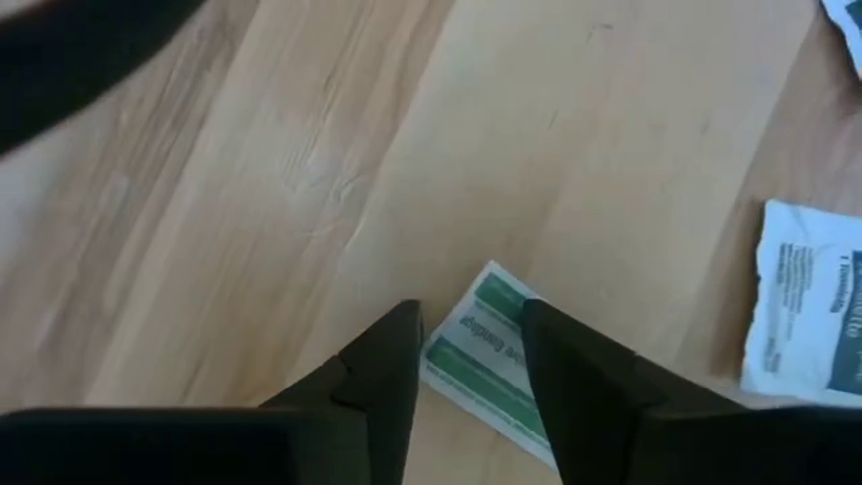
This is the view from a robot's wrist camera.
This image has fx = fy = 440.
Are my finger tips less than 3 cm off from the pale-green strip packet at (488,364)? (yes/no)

yes

